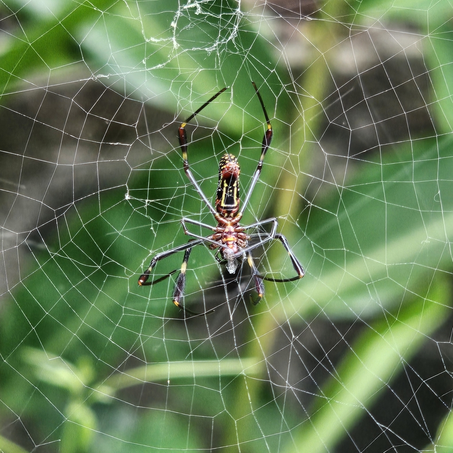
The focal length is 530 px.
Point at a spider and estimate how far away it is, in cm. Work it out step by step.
Position in the image: (225, 221)
Edge pixels: (210, 312), (252, 81)
Apparent size = √((252 − 210)² + (312 − 81)²) = 235 px
Real size ≈ 6.3 cm
Distance from the camera = focal length × real size ÷ apparent size = 530 × 6.3 ÷ 235 = 14.2 cm
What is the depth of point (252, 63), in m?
0.137
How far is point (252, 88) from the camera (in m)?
0.137
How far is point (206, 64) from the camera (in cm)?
13.6
